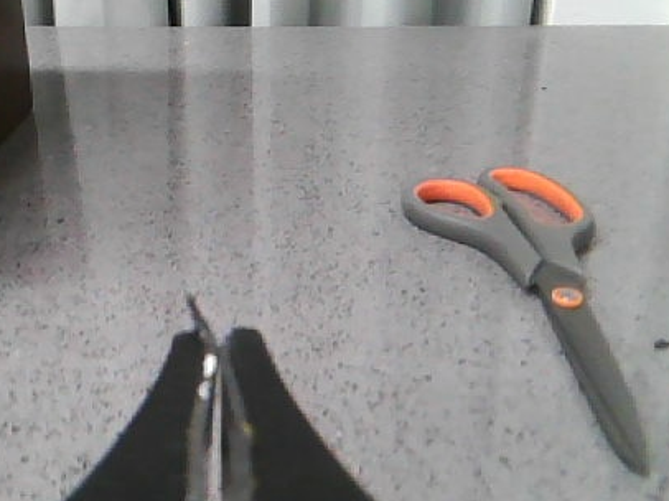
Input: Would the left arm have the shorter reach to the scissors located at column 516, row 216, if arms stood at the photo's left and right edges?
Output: no
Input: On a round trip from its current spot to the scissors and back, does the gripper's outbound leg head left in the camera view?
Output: no
